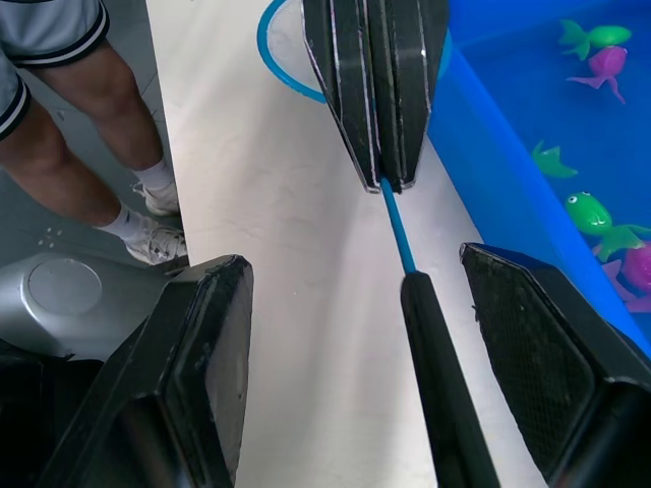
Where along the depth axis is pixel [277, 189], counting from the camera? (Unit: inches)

11.2 in

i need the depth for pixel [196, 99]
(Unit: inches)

13.5 in

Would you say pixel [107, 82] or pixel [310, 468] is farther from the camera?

pixel [107, 82]

